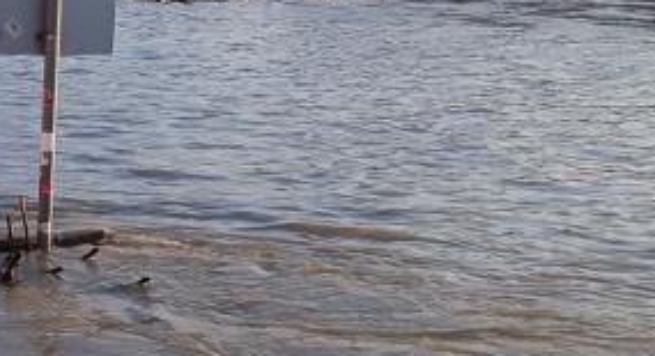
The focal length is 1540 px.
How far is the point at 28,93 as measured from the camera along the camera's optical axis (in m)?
15.2

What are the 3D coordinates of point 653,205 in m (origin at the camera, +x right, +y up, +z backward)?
(2.05, -0.17, -10.03)

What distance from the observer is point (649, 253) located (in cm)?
862

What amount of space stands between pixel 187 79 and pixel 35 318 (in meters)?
10.3

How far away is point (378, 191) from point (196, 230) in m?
1.81

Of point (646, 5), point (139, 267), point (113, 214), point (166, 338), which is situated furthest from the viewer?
point (646, 5)

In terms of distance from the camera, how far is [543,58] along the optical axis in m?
19.8

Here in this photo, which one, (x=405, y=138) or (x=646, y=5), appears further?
(x=646, y=5)

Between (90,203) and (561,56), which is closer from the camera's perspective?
(90,203)

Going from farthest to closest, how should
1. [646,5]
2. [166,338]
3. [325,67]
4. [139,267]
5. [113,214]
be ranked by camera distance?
[646,5]
[325,67]
[113,214]
[139,267]
[166,338]

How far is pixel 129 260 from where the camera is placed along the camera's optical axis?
8.09 metres

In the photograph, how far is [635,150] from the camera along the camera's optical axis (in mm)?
12396

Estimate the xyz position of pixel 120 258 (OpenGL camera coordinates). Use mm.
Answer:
(-1098, -430, -8124)

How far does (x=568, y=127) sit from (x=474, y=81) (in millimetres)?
3537

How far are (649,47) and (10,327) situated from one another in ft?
53.2

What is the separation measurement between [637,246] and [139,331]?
3.29 meters

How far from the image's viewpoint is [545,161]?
11735 mm

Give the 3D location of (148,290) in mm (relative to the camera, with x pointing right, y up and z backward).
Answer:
(-871, -550, -7453)

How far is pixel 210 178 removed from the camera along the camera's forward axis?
10.7 metres

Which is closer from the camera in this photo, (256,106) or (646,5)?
(256,106)

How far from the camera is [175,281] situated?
7697mm

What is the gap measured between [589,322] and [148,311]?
2008 mm

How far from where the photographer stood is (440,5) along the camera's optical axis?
29200 millimetres
